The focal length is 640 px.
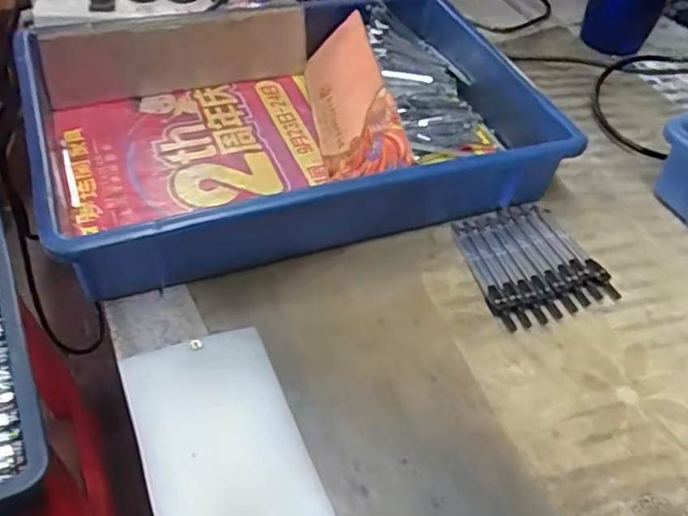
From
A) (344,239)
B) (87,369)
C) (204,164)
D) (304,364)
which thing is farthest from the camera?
(87,369)

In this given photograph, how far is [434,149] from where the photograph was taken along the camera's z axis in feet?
1.918

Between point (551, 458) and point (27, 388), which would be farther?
point (27, 388)

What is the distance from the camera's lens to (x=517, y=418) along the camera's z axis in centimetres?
42.9

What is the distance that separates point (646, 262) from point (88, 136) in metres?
0.498

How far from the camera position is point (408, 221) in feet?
1.690

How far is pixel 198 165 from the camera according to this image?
54.9cm

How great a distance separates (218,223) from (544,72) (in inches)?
17.84

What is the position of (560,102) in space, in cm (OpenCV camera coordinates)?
(23.2, -16.7, 67.8)

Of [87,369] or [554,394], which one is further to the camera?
[87,369]

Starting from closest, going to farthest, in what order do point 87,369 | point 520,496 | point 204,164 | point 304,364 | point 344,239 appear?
point 520,496 → point 304,364 → point 344,239 → point 204,164 → point 87,369

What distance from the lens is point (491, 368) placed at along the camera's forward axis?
1.486ft

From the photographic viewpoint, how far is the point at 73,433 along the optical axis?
87.0cm

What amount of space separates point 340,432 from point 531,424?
0.423 ft

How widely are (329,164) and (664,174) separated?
29.9 cm

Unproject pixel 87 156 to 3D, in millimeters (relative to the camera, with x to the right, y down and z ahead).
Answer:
(-215, -85, 539)

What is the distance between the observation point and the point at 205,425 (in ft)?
1.269

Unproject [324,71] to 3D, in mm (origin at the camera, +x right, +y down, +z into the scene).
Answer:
(-19, -180, 615)

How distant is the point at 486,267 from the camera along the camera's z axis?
0.517 meters

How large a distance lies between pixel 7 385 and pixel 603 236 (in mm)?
533

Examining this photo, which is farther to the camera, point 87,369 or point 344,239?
point 87,369

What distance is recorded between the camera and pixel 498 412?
0.431 meters

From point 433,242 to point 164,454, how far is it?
26.6 cm
